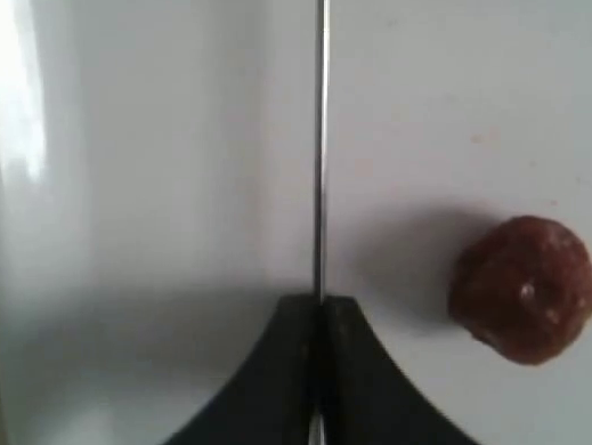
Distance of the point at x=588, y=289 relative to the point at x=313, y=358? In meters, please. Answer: 0.051
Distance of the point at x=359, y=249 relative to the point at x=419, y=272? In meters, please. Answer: 0.014
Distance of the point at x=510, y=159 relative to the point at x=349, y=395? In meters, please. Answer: 0.063
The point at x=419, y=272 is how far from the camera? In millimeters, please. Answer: 124
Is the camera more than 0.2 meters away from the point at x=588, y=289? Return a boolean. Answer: false
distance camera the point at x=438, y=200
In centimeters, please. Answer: 11.9
